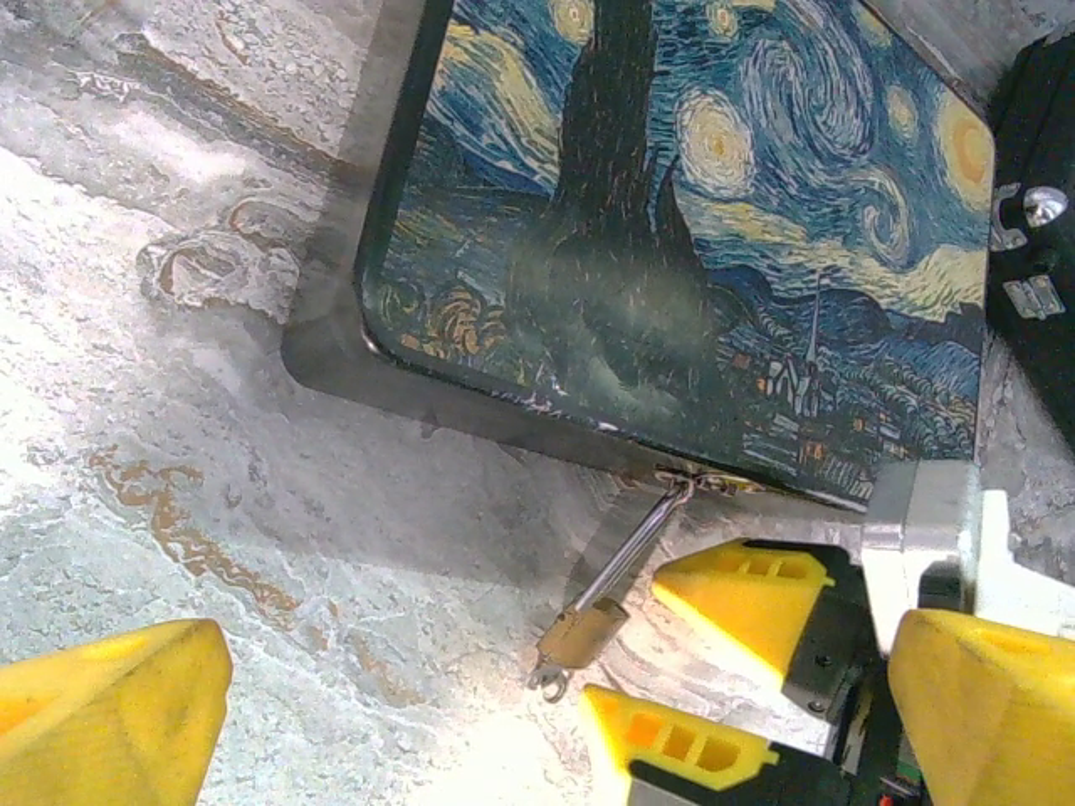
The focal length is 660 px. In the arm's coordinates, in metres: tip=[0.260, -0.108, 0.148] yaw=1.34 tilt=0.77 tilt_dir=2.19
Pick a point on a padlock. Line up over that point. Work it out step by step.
Padlock: pixel (583, 635)
Spot straight below the gripper: (320, 553)
Gap right in the picture ~ 0.088 m
Gap up in the picture ~ -0.033 m
Picture right, in the arm's axes = (cos(yaw), sin(yaw)) = (cos(1.34), sin(1.34)) = (0.229, 0.973)
Picture up, in the arm's axes = (-sin(yaw), cos(yaw)) = (-0.973, 0.229)
Move = gap right * picture right + gap up * picture up = 0.088 * (0.229, 0.973) + (-0.033) * (-0.973, 0.229) = (0.052, 0.078) m
New position = tip + move = (0.260, -0.108) + (0.052, 0.078) = (0.312, -0.030) m
Length of the move = sqrt(0.052**2 + 0.078**2) = 0.094 m
Lined up to begin with (within 0.02 m)? 0.094 >= 0.02, so no
